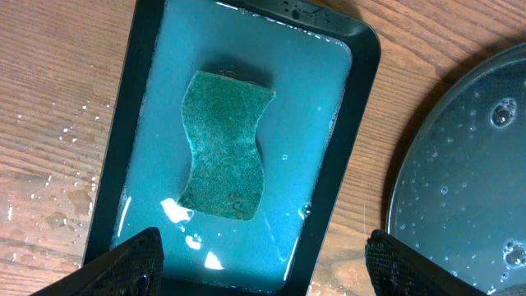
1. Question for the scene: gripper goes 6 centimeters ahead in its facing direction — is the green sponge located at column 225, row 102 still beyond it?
Yes
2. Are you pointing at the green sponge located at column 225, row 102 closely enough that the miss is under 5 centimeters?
Yes
